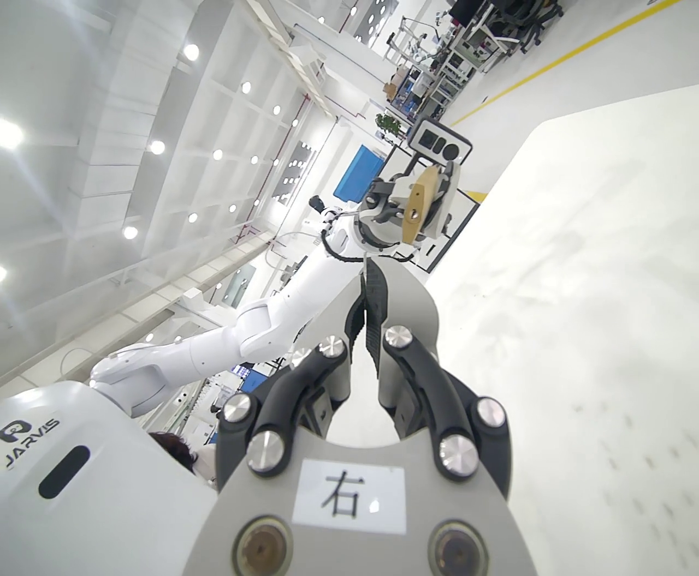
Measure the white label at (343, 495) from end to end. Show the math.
Actual span ~ 2.2 cm
Edge pixels: (297, 491), (405, 501)
Apparent span = sqrt((405 - 297)**2 + (501 - 491)**2) = 108 px
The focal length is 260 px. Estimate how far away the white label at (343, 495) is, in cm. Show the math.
Distance from the camera = focal length * actual span / apparent span = 260 * 2.2 / 108 = 5.3 cm
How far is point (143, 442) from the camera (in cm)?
36.7
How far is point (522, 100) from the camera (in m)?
2.17
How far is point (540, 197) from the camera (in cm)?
40.1
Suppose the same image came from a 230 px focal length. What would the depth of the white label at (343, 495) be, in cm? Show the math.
Distance from the camera = focal length * actual span / apparent span = 230 * 2.2 / 108 = 4.7 cm
